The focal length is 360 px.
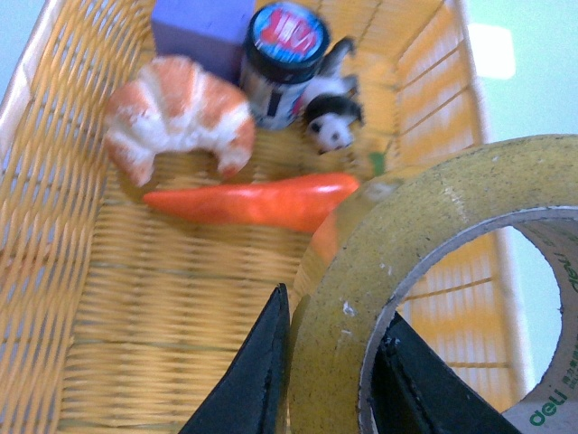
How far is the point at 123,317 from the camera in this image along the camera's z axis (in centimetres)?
21.7

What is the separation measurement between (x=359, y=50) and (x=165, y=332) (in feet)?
0.887

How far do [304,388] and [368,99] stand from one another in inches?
10.43

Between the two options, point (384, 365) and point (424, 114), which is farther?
point (424, 114)

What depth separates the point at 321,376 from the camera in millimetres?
76

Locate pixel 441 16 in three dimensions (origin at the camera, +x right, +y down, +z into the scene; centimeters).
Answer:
(11.8, -15.8, 27.5)

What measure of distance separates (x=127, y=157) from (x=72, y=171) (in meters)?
0.035

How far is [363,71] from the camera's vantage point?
303 mm

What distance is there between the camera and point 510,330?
0.194 m

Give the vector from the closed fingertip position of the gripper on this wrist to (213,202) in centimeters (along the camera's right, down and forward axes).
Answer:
(-5.6, -3.4, 12.5)

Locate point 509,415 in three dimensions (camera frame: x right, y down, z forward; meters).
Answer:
(0.076, 0.067, 0.123)

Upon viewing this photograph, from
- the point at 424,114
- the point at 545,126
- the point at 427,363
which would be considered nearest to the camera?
the point at 427,363

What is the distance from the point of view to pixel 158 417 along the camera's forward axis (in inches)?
8.03

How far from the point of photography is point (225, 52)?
22.9cm

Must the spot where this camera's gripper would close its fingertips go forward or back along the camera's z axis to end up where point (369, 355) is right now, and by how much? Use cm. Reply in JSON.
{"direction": "back", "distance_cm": 2.6}

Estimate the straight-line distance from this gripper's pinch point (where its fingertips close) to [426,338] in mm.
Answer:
164

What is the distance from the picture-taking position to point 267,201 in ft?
0.746

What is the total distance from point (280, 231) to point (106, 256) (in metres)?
0.113

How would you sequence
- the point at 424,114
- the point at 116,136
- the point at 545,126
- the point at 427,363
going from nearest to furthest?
the point at 427,363 → the point at 116,136 → the point at 424,114 → the point at 545,126

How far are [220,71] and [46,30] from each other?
0.334ft

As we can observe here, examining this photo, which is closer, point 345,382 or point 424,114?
point 345,382

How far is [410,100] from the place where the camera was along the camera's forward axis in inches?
11.35

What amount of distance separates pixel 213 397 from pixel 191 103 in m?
0.198

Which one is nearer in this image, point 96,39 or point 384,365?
point 384,365

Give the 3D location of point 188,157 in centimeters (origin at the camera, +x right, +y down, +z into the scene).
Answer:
(-7.1, -4.6, 25.7)

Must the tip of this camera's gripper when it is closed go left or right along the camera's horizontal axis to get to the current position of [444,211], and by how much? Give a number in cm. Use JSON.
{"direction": "right", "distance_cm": 2.3}

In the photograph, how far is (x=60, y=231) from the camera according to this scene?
0.680ft
